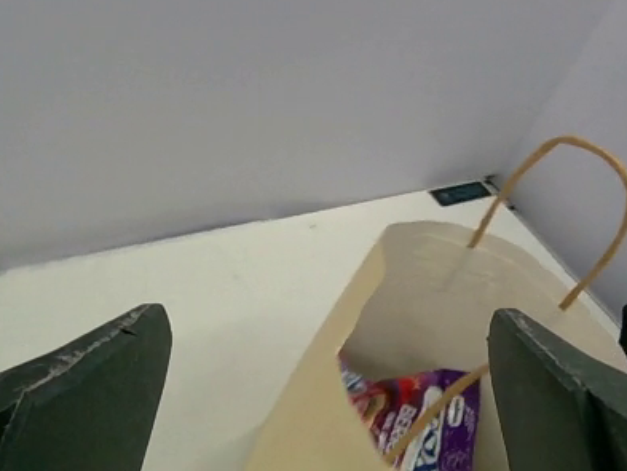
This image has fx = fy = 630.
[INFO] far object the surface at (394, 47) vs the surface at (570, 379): the surface at (394, 47)
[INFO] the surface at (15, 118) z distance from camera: 51.1 centimetres
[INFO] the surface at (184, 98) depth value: 57.8 centimetres
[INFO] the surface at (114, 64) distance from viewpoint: 52.0 centimetres
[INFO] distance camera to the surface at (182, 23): 52.1 centimetres
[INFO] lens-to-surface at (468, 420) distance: 43.4 centimetres
